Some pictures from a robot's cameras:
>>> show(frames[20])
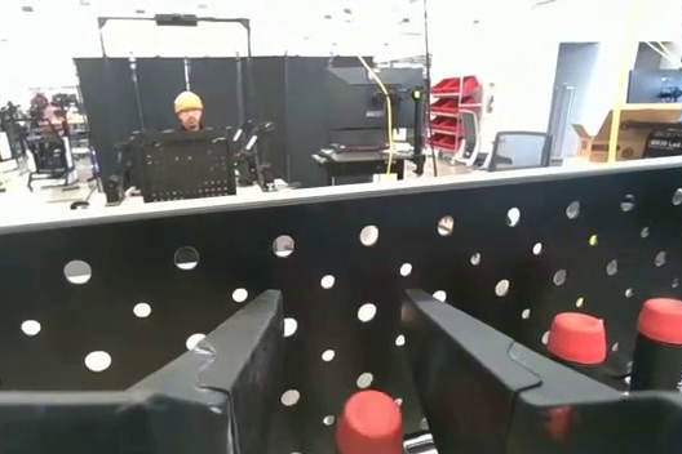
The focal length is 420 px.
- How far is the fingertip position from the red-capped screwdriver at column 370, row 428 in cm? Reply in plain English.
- It's 3.1cm.
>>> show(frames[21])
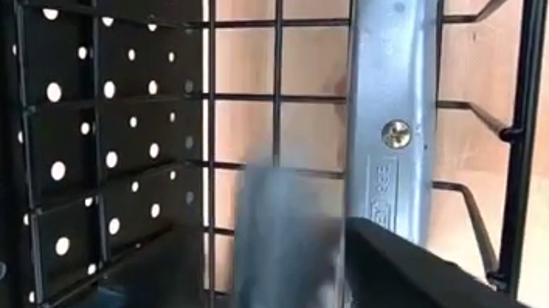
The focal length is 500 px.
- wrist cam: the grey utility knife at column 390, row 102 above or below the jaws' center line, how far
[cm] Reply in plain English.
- 1.4cm up.
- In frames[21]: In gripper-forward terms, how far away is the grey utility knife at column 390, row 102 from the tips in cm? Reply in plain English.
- The grey utility knife at column 390, row 102 is 6.6cm ahead.
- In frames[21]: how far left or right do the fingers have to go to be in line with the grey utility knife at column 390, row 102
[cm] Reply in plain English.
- About 4.0cm right, I think.
